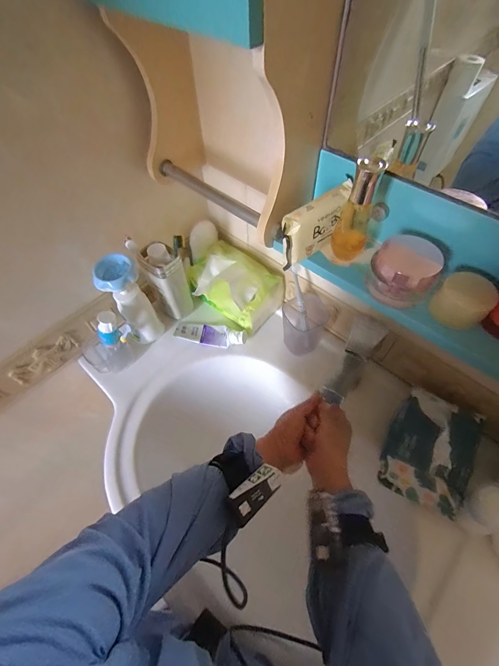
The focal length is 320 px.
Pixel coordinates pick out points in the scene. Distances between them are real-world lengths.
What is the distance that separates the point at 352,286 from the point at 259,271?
0.279m

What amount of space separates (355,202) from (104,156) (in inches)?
16.56

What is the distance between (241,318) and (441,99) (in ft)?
4.880

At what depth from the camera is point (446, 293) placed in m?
0.336

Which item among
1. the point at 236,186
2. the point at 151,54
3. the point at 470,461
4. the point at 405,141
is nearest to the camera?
the point at 405,141

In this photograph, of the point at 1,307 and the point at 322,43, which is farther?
the point at 1,307

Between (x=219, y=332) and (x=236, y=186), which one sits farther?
(x=219, y=332)

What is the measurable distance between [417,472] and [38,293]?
0.653 m

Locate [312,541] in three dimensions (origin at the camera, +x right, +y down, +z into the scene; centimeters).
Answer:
(6.8, 22.3, 34.5)

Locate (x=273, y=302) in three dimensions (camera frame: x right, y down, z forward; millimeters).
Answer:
(50, -62, 651)

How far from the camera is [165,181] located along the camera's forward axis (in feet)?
1.713

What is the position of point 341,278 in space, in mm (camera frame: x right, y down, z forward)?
(113, -67, 396)

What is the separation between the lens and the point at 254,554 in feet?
1.611

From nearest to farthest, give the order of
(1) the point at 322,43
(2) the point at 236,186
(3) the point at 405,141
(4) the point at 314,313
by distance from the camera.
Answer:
(1) the point at 322,43
(3) the point at 405,141
(2) the point at 236,186
(4) the point at 314,313

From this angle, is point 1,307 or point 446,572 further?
point 1,307

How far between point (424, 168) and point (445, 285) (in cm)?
159.7

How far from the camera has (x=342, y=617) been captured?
1.009ft

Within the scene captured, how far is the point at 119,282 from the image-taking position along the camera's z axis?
0.504 meters

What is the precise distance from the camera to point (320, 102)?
13.41 inches

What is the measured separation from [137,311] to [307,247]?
0.338m

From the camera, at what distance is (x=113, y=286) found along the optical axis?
20.14 inches

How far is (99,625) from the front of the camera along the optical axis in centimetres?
22.1

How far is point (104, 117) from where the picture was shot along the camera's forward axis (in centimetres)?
49.1
